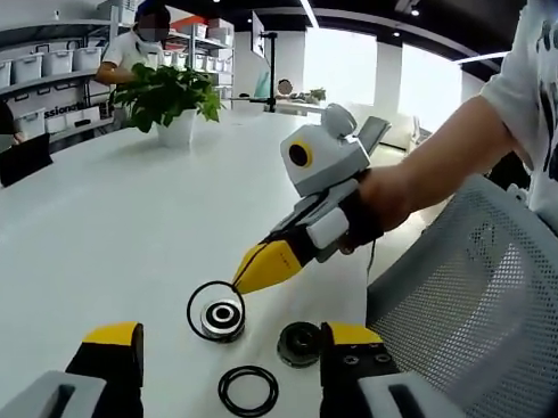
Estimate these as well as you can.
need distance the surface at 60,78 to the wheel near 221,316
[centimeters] 230.9
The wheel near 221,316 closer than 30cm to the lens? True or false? true
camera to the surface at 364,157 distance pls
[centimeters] 22.1
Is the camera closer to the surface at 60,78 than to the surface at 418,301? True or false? false
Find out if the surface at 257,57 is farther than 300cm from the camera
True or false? true
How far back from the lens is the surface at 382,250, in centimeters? 173.9
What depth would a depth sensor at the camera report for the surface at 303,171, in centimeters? 23.8
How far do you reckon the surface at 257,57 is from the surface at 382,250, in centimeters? 478.8
